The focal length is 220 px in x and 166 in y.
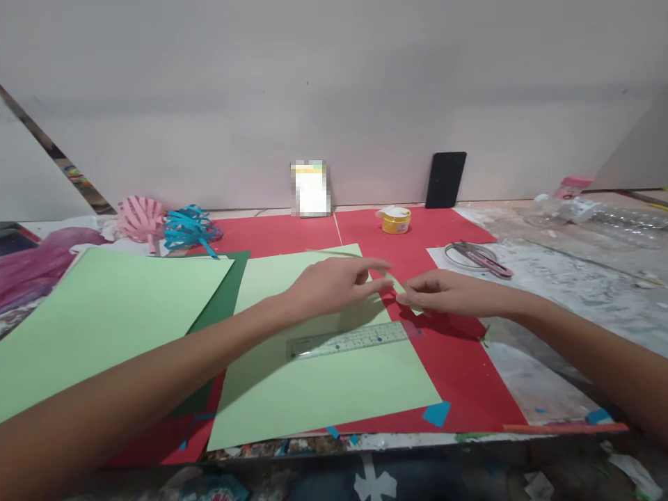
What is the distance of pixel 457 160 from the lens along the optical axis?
1.581ft

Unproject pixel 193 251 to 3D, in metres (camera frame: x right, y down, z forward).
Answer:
(-0.278, 0.001, 0.446)

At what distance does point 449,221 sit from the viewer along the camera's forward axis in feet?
1.59

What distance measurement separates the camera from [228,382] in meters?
0.27

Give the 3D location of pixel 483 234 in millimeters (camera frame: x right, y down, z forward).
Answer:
(304, -43, 435)

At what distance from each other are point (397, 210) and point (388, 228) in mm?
51

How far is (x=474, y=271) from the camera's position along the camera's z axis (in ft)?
1.14

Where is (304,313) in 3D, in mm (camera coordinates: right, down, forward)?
(-29, 82, 217)

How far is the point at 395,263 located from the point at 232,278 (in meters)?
0.26

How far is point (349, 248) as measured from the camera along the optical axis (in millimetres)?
386

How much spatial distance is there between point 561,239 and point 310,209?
511 mm

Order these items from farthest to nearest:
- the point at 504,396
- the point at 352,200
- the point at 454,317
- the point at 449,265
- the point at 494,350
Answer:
the point at 352,200 → the point at 449,265 → the point at 454,317 → the point at 494,350 → the point at 504,396

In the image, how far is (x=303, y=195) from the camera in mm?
498

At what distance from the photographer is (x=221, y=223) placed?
53.7cm

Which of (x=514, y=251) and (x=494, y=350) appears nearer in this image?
(x=494, y=350)

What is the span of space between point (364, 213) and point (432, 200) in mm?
171

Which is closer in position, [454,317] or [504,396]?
[504,396]

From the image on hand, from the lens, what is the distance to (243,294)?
12.89 inches

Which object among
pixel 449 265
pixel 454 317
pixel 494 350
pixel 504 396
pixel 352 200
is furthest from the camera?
pixel 352 200

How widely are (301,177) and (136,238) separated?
381 millimetres

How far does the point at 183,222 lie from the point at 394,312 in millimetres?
472

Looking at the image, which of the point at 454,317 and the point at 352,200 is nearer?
the point at 454,317

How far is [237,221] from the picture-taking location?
0.54 meters
